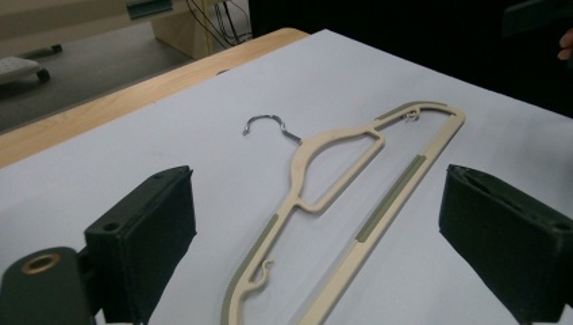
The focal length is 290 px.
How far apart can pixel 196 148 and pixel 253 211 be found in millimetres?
114

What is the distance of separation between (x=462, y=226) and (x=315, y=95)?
0.371 m

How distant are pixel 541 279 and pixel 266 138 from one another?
0.313 meters

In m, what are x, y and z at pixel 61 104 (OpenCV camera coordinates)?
(-1.073, -0.272, 1.388)

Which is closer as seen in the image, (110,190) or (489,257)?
(489,257)

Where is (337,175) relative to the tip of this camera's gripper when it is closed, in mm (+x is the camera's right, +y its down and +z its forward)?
(46, 8, 210)

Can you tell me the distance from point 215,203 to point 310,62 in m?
0.325

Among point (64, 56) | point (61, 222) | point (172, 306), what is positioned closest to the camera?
point (172, 306)

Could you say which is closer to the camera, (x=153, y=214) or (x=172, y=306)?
(x=153, y=214)

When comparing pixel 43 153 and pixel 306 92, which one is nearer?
pixel 43 153

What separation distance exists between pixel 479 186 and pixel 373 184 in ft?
0.791

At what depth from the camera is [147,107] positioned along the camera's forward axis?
390 millimetres

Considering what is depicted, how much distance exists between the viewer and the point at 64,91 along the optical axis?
1.467 meters

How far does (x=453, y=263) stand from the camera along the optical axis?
253mm

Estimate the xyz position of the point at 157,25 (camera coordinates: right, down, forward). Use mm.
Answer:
(-814, -868, 1848)

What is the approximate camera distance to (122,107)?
1.386 feet

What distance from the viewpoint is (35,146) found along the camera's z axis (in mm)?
355

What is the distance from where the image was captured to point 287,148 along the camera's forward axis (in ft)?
1.146

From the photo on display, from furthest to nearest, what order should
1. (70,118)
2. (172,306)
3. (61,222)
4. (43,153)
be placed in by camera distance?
(70,118) → (43,153) → (61,222) → (172,306)

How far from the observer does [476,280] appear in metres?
0.243

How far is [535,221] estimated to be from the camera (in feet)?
0.207

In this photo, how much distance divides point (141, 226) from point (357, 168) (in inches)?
11.23

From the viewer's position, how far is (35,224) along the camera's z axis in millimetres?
260

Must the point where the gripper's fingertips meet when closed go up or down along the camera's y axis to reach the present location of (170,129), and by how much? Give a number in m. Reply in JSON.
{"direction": "up", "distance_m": 0.047}

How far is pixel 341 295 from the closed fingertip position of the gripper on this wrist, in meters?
0.157

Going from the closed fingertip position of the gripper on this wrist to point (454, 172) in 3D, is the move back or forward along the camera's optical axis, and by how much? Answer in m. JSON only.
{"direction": "back", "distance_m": 0.026}

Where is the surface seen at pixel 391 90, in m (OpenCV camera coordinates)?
(0.166, -0.112, 0.457)
